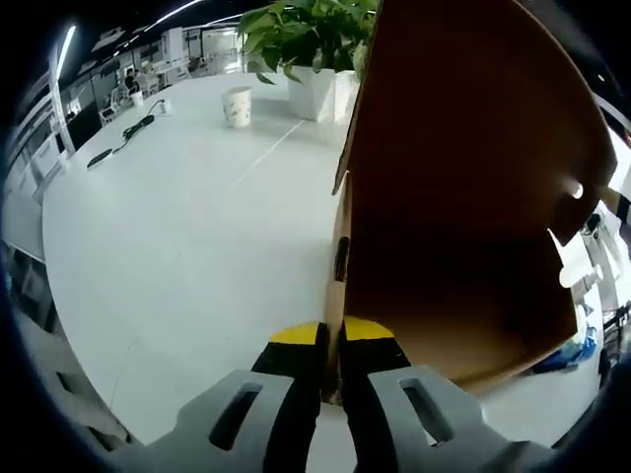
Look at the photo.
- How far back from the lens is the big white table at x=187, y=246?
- 200 mm
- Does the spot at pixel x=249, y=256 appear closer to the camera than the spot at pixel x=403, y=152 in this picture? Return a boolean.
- false
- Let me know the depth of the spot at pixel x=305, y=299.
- 182 mm
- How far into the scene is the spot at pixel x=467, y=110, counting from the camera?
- 121 mm
